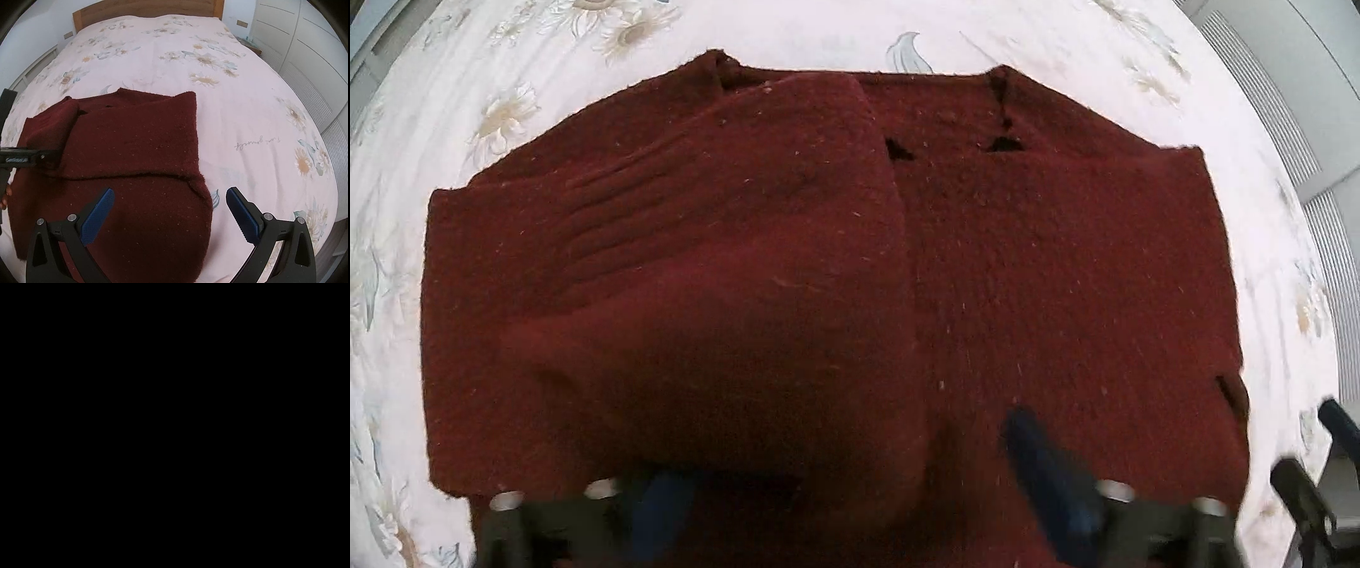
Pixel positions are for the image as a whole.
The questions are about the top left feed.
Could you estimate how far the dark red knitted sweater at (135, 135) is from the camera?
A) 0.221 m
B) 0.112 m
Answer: A
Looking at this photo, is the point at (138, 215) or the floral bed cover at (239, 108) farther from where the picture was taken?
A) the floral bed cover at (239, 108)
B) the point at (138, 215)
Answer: A
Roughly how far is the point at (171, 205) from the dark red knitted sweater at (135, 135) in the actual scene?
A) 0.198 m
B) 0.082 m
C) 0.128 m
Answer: C
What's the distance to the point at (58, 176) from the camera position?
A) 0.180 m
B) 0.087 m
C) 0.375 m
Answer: A
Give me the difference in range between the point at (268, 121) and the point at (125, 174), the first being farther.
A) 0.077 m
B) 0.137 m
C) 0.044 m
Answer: A
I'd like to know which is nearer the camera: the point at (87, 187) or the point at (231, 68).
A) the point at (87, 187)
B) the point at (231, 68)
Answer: A
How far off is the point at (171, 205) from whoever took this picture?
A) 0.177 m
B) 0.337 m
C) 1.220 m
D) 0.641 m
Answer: A
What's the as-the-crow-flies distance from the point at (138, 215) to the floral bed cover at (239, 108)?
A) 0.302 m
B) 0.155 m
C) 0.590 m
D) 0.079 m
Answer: A
